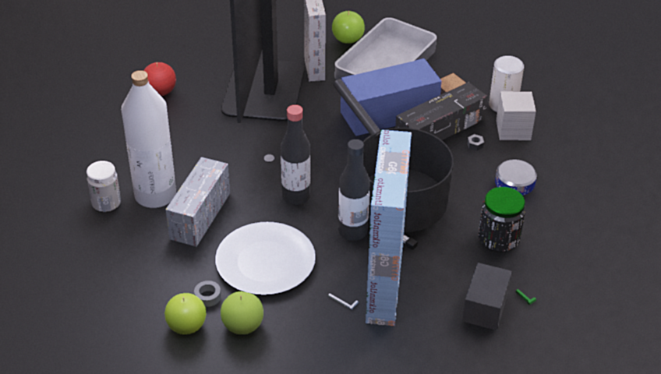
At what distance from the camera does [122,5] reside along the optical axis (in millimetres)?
2852

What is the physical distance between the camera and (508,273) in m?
2.08

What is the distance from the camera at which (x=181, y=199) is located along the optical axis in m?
2.19

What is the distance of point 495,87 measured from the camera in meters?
2.50

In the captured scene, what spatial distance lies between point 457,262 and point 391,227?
340mm

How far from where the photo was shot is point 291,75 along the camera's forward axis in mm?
2622

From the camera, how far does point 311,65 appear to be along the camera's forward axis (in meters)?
2.59

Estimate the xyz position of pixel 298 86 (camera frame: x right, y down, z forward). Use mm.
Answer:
(-74, -238, 2591)

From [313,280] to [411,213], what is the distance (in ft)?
0.80

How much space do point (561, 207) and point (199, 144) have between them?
80.1cm

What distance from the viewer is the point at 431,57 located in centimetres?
269.8

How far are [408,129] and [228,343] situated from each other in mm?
610

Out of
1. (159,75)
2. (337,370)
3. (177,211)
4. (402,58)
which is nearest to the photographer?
(337,370)

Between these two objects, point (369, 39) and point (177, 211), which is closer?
point (177, 211)

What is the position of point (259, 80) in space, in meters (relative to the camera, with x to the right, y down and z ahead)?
(-0.167, -0.252, 2.606)

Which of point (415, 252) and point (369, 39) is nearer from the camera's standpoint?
point (415, 252)

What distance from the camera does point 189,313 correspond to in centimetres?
200.3
